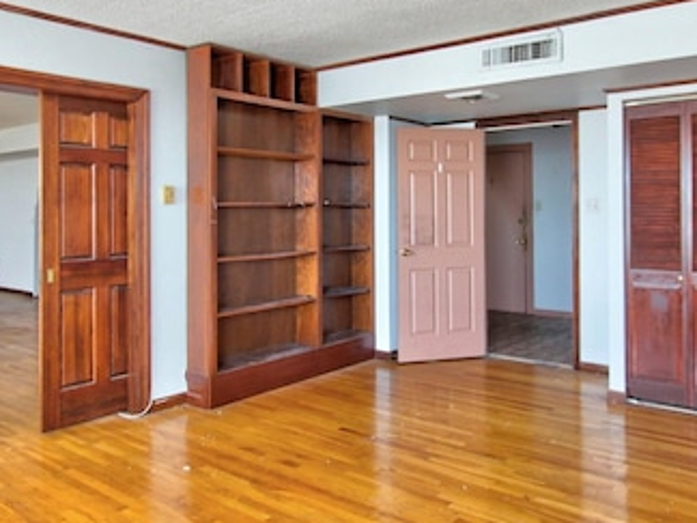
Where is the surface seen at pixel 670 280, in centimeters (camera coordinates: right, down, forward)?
(214, 12, 448)

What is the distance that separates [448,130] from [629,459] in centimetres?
316

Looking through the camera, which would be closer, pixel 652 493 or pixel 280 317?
pixel 652 493

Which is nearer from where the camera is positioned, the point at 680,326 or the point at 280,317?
the point at 680,326

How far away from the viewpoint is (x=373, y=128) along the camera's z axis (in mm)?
5974

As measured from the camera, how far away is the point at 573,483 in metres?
3.32

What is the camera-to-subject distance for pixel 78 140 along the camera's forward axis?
4.08 meters

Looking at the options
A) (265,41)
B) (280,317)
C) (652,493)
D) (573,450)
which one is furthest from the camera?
(280,317)

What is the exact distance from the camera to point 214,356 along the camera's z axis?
4.57 meters

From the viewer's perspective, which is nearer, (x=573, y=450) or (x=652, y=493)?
(x=652, y=493)

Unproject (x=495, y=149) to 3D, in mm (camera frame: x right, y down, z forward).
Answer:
(1935, -1483, 8713)

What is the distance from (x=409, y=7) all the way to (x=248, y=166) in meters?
1.99

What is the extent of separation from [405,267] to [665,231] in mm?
2073

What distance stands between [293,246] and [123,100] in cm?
188

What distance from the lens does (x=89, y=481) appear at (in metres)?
3.33

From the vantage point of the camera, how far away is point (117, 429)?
411 cm

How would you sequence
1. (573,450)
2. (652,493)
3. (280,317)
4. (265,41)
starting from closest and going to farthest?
1. (652,493)
2. (573,450)
3. (265,41)
4. (280,317)

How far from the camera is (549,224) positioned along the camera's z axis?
27.9 ft

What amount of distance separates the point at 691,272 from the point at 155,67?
12.4ft

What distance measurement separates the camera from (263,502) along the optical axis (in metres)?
3.10

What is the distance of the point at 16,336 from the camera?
23.0 feet

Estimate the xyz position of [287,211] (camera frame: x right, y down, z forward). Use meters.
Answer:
(-0.51, -0.42, 5.51)

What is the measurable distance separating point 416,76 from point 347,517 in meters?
3.04
